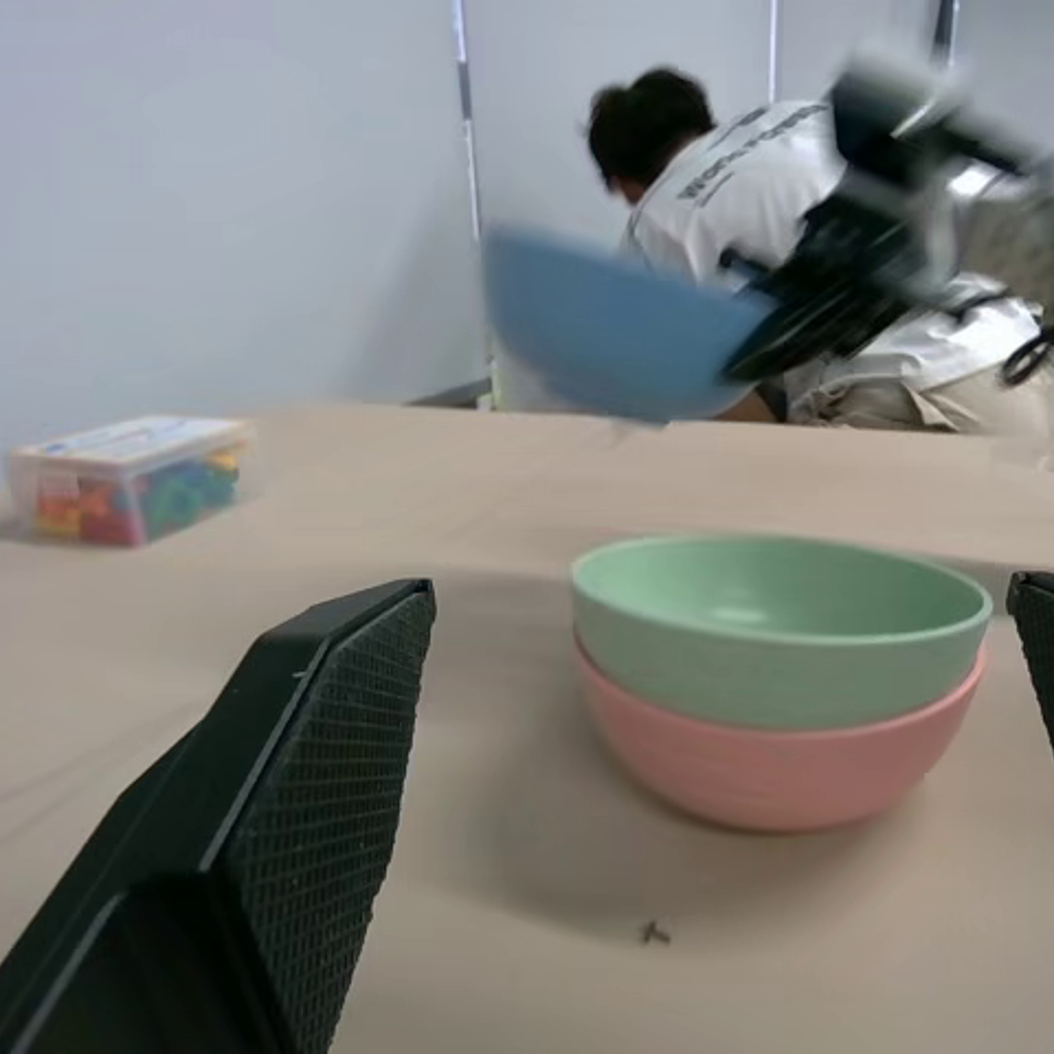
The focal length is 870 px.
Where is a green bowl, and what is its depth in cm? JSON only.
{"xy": [787, 664], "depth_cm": 23.2}
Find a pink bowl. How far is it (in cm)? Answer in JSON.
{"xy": [743, 778], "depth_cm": 25.1}
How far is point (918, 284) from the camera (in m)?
0.365
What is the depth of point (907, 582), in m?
0.320
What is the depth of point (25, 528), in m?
0.582
